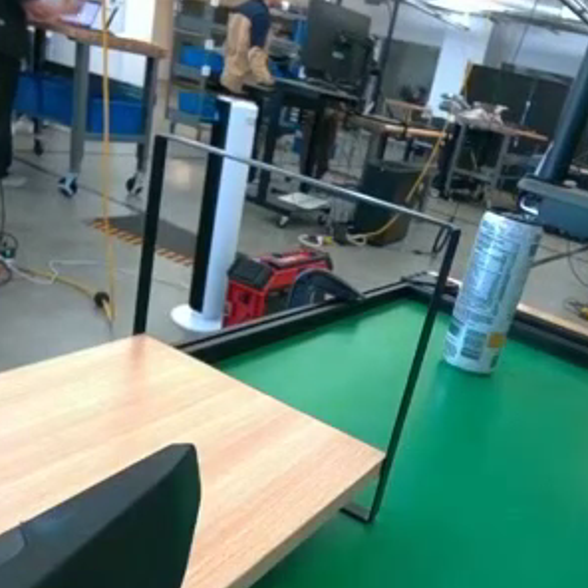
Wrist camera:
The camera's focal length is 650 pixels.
Q1. check: width of the can at (509,235) < 0.07 meters? (yes/no)
A1. yes

Q2. Check the length of the can at (509,235). Roughly is fine. Tell me briefly.
A2. Approximately 0.15 meters.

